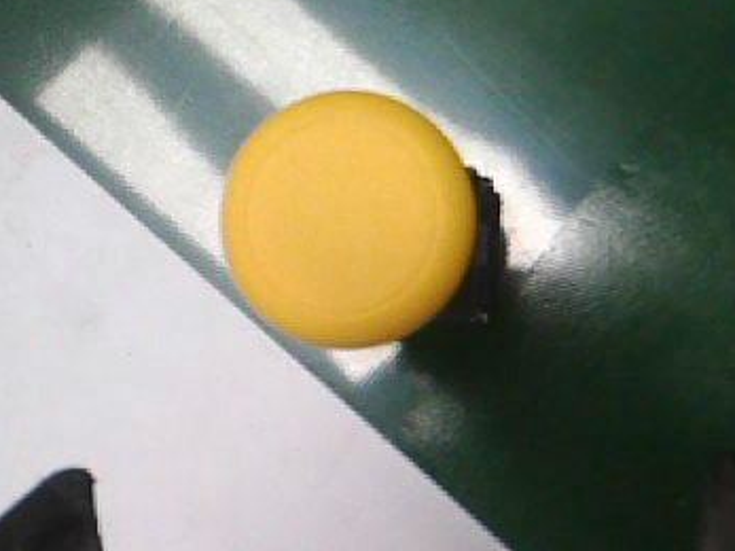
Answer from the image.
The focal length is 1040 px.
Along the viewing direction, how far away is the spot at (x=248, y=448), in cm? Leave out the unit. 30.1
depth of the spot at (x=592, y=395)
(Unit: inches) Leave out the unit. 8.6
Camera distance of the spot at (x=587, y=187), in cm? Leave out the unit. 21.9
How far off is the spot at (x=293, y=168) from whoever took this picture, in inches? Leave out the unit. 5.0
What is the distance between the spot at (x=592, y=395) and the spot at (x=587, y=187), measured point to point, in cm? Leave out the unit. 4.4
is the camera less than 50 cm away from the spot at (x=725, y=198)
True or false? true
